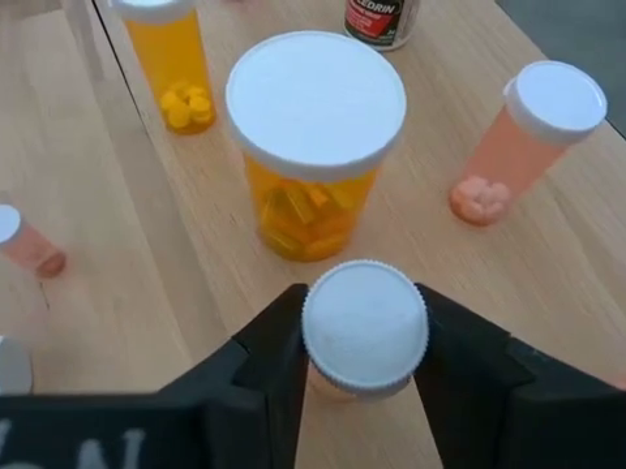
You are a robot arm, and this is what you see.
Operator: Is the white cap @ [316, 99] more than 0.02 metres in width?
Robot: yep
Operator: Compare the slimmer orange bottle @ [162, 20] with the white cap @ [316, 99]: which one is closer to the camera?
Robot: the white cap
